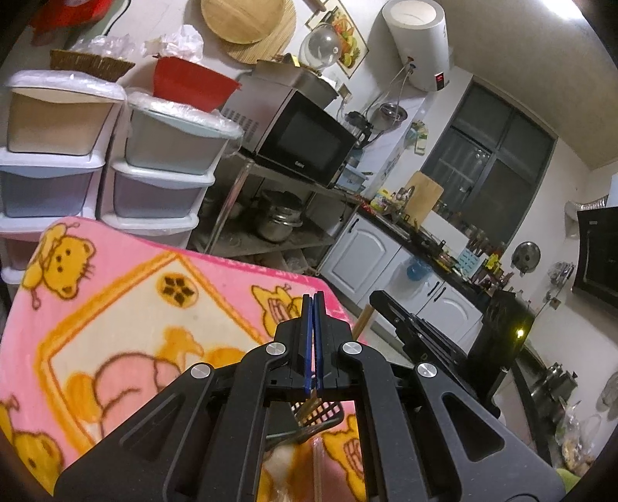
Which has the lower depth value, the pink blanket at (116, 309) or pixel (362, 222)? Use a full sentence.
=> In this photo, of the pink blanket at (116, 309) and pixel (362, 222), the one closer to the camera is the pink blanket at (116, 309).
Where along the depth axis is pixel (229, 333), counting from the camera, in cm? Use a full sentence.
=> Relative to the camera, pixel (229, 333) sits at a depth of 40.1cm.
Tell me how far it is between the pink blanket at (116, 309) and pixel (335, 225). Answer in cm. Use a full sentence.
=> The actual distance between the pink blanket at (116, 309) and pixel (335, 225) is close to 163.4cm.
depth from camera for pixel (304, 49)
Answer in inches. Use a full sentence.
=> Pixel (304, 49) lies at roughly 34.4in from the camera.
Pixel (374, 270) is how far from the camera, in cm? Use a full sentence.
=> Looking through the camera, pixel (374, 270) is about 170.0cm away.
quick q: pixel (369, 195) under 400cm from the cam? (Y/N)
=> Y
